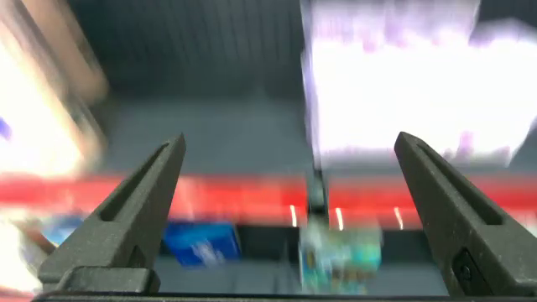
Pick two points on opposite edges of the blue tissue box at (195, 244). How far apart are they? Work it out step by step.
Real size ≈ 15.5 cm
Edge pixels: (166, 244), (237, 244)
Size in pixels = 237 - 166 = 71 px
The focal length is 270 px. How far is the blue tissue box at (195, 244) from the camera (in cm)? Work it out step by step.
Depth = focal length × real size / size in pixels = 270 × 15.5 / 71 = 58.9 cm
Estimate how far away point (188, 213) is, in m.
0.319
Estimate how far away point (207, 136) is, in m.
0.366
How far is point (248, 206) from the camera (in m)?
0.307
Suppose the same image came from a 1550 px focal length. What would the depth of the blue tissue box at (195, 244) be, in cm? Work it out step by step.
Depth = focal length × real size / size in pixels = 1550 × 15.5 / 71 = 338.4 cm
